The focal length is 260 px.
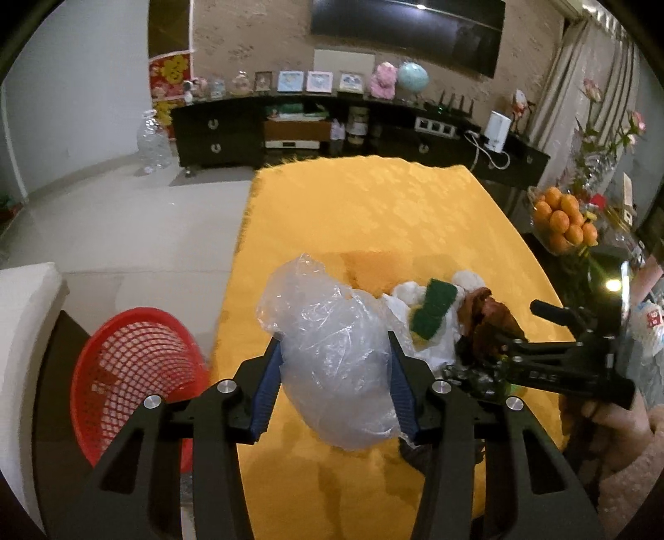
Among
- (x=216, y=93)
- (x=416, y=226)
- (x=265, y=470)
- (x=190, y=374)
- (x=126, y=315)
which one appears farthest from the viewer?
(x=216, y=93)

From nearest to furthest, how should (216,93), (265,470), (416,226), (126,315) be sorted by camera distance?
(265,470), (126,315), (416,226), (216,93)

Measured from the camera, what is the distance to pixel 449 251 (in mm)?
376

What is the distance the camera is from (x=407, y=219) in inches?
16.65

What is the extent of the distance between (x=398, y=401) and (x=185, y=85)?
1559 millimetres

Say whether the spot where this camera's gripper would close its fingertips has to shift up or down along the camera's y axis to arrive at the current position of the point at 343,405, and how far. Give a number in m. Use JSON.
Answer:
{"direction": "down", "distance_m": 0.025}

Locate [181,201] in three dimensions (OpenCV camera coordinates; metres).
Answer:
(-0.753, -0.374, 1.086)

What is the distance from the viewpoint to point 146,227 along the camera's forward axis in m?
0.948

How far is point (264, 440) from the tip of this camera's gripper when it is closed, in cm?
13.7

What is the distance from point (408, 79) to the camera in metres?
1.016

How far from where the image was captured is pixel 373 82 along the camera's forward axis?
3.363ft

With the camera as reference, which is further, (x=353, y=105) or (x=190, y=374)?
(x=353, y=105)

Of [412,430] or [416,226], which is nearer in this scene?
[412,430]

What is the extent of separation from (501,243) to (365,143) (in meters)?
1.206

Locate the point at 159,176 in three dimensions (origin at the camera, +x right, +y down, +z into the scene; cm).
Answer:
(-109.7, -63.0, 126.7)

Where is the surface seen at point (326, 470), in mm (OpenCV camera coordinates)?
(-5, 167, 174)

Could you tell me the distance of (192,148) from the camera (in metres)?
1.108

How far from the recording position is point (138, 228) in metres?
0.942

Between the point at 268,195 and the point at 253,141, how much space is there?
3.185 feet

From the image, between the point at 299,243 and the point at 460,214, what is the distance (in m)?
0.331

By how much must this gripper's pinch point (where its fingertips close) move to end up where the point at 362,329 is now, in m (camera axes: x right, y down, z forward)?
(0.014, -0.012, -0.020)

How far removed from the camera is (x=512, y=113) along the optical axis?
1.179 metres

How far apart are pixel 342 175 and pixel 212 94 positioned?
111.7cm

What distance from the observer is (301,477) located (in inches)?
6.59

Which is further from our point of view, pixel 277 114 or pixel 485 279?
pixel 277 114

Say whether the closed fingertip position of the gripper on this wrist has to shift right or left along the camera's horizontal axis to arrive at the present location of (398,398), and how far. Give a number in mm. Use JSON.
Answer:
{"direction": "right", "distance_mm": 26}

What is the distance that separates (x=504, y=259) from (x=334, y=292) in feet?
1.323
